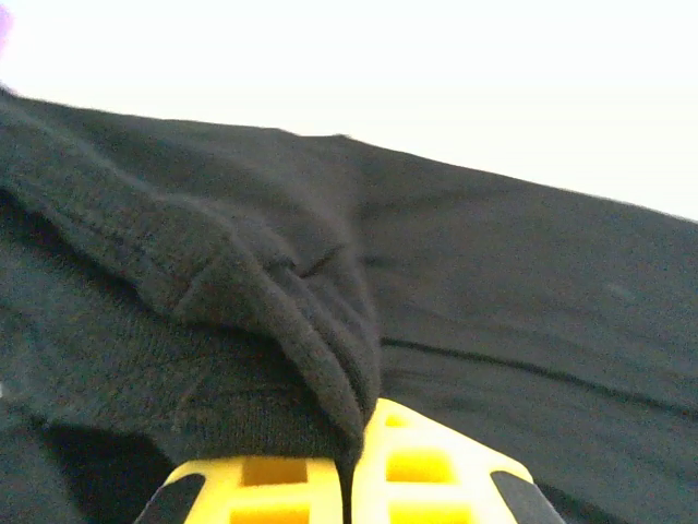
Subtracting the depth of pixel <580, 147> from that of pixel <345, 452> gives -22.2 cm.
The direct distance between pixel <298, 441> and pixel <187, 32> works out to 30.0 cm.
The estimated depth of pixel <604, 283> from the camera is 29.2 cm.
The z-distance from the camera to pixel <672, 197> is 29.4 cm.
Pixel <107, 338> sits 7.8 cm from the camera.
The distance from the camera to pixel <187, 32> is 28.6 cm.
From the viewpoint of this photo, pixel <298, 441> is 7.1 cm away.
